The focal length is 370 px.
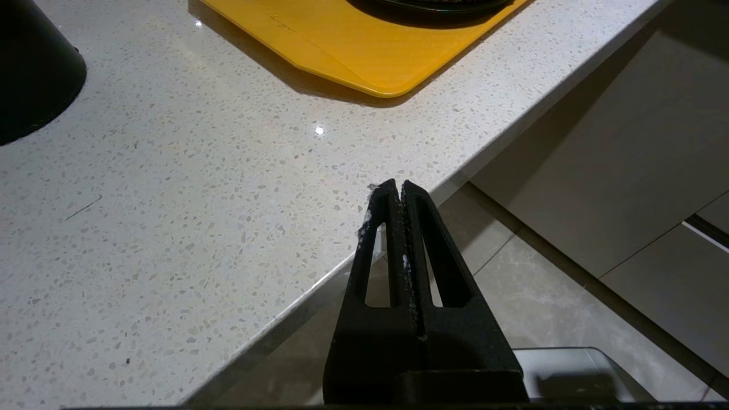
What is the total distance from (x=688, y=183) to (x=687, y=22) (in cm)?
28.3

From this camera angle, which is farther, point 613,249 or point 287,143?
point 613,249

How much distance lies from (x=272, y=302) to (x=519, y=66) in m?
0.276

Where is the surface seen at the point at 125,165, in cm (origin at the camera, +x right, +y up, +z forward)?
(-17.2, 2.9, 26.7)

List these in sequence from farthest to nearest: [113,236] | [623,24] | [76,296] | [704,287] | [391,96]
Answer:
[704,287], [623,24], [391,96], [113,236], [76,296]

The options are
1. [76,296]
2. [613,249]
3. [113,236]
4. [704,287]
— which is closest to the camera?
[76,296]

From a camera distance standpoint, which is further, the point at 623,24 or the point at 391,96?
the point at 623,24

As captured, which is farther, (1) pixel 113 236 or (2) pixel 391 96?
(2) pixel 391 96

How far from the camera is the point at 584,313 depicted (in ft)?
3.375

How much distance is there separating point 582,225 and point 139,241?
960mm

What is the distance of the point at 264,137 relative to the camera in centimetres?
28.0

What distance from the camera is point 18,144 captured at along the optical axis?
279 mm

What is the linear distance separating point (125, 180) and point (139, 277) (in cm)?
7.9

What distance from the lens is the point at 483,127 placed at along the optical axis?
0.282m

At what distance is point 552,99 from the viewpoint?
1.040ft

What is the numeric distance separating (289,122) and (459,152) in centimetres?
13.0

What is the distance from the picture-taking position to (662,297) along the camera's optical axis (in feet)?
2.811

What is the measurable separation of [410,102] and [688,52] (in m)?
0.532

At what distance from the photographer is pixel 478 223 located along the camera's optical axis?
1.185 meters

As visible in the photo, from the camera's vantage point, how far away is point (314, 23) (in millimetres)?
348

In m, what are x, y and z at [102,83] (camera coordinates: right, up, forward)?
(-0.222, 0.103, 0.314)

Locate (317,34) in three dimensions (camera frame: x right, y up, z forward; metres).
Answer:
(-0.043, 0.156, 0.339)

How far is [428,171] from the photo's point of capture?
26.1 cm
